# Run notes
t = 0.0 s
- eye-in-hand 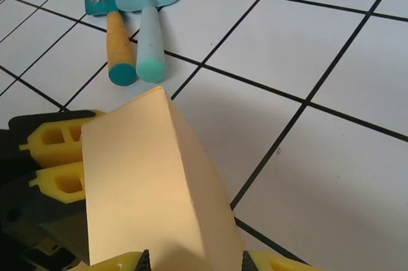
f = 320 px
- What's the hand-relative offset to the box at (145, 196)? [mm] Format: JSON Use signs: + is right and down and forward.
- {"right_mm": -17, "down_mm": -9, "forward_mm": 24}
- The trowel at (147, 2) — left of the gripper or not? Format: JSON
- {"value": true}
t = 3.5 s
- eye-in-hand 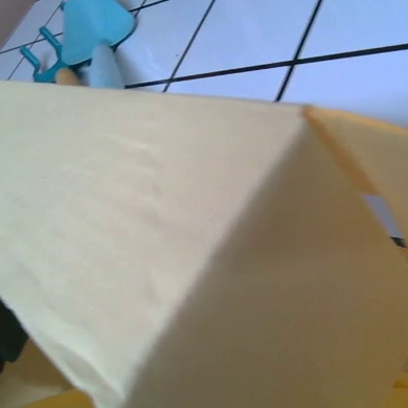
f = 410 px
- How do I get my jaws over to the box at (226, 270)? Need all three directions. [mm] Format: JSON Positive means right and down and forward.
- {"right_mm": -4, "down_mm": -45, "forward_mm": -25}
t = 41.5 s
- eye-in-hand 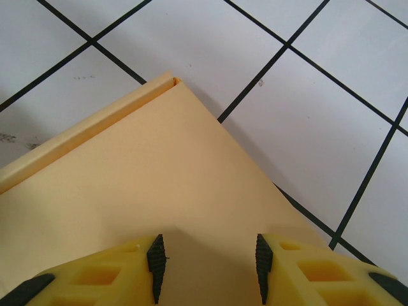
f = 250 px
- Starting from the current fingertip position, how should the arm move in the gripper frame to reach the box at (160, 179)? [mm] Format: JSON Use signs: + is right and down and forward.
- {"right_mm": -20, "down_mm": -17, "forward_mm": 20}
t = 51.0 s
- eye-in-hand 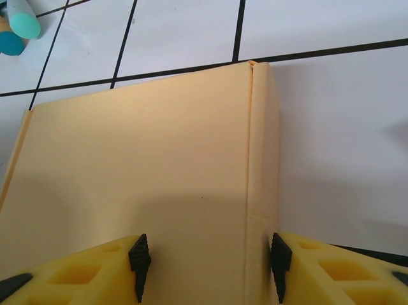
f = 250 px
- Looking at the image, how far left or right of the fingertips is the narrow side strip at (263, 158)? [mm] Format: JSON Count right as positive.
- {"right_mm": 21}
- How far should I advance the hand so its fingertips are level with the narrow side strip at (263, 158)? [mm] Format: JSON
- {"value_mm": 19}
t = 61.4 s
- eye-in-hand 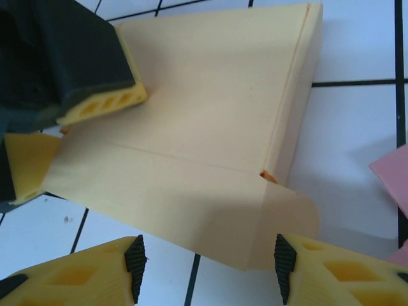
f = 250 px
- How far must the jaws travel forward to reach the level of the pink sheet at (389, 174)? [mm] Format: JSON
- {"value_mm": 26}
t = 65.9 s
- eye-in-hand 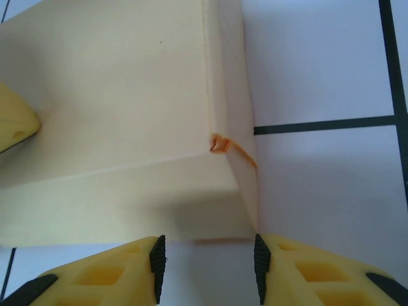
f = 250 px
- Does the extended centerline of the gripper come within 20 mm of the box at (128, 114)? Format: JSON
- {"value": false}
